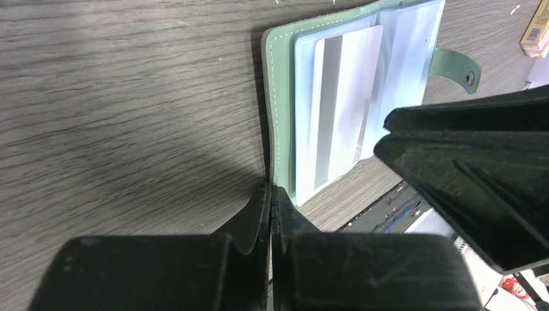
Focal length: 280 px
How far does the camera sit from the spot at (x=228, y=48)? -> Roughly 0.104 m from the viewpoint.
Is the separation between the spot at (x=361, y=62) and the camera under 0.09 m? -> no
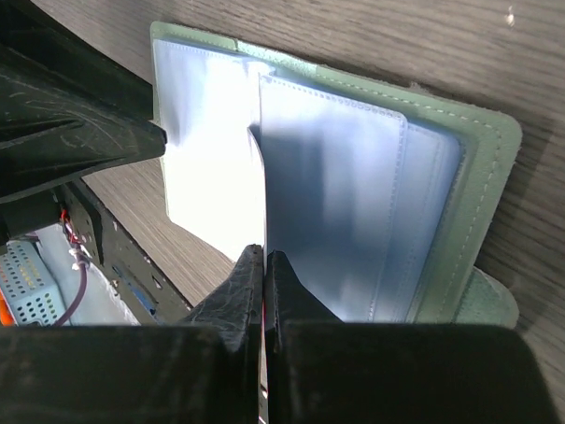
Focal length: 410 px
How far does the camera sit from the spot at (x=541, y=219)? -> Roughly 0.095 m from the viewpoint.
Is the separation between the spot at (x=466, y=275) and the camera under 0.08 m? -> no
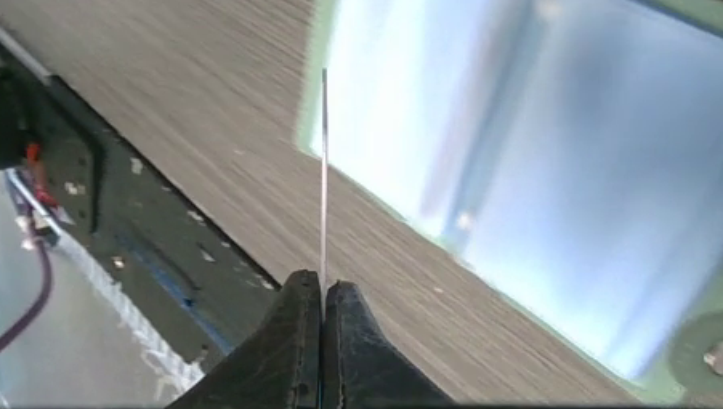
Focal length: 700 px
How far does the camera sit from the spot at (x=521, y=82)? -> Roughly 0.193 m from the viewpoint.
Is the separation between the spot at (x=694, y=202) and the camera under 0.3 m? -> yes
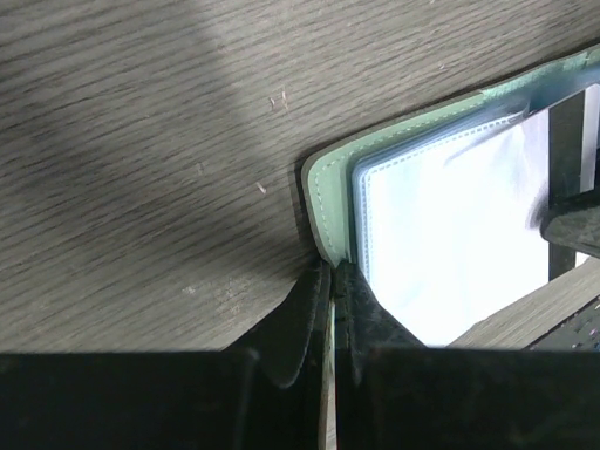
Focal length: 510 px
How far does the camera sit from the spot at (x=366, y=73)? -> Roughly 0.120 m from the viewpoint.
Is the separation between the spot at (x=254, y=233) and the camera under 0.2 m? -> yes
